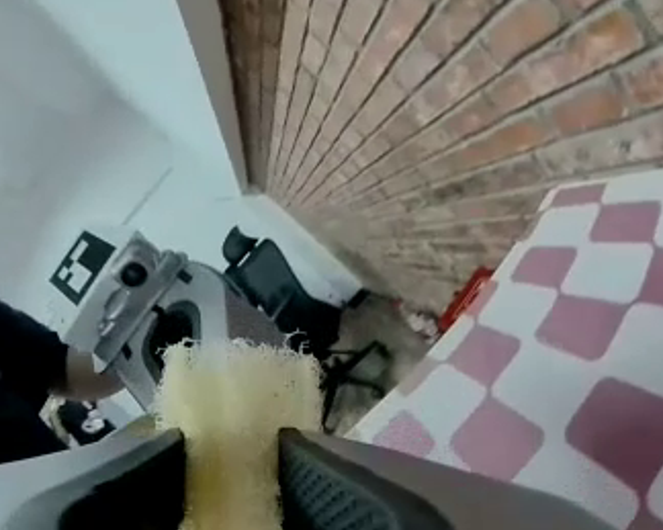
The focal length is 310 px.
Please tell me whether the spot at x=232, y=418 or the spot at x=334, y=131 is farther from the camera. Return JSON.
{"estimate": "spot at x=334, y=131"}

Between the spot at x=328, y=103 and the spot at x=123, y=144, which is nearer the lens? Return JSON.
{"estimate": "spot at x=328, y=103"}

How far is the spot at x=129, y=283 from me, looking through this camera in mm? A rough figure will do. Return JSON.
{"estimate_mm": 171}

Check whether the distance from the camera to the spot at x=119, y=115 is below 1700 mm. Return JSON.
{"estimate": false}

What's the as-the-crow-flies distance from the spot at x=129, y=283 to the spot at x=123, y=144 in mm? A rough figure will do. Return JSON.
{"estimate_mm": 3229}

